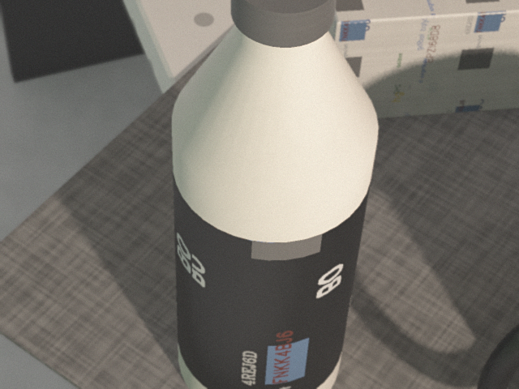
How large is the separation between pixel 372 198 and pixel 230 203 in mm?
187

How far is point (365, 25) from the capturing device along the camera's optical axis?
535mm

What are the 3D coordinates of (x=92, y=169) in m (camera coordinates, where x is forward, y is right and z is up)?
(0.559, -0.075, 0.011)

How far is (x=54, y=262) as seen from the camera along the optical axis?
52.7cm

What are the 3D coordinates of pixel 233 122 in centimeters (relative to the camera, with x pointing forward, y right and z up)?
(36.6, -0.8, 2.1)

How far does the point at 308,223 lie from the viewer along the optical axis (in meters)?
0.384

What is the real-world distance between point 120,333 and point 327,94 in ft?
0.598

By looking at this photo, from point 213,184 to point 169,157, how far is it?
0.191 m

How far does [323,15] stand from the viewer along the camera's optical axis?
1.129 ft

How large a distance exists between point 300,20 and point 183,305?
0.145 metres

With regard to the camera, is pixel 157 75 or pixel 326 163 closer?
pixel 326 163

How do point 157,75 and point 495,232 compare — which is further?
point 157,75

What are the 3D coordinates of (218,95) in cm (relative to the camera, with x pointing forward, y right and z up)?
(36.8, -1.2, 2.9)

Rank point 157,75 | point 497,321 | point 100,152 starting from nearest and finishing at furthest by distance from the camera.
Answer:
point 497,321
point 100,152
point 157,75

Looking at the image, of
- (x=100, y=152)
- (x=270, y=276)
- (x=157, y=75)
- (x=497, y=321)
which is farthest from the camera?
(x=157, y=75)

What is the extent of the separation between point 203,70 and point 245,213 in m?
0.045

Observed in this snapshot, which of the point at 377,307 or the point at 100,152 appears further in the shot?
the point at 100,152

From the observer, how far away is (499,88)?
1.899 ft

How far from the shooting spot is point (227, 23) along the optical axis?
62.6cm

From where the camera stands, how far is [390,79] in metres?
0.564

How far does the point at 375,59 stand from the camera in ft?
1.813

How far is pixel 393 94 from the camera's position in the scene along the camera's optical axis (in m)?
0.572

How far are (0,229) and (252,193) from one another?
95.6 cm
